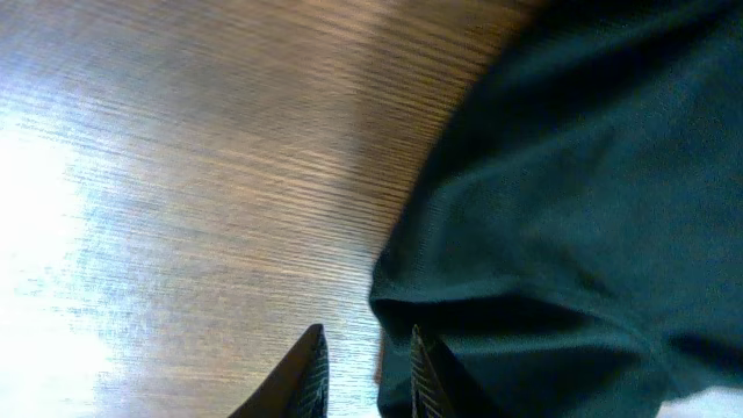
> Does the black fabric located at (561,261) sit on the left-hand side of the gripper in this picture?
No.
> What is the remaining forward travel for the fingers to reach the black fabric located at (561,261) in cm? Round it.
5
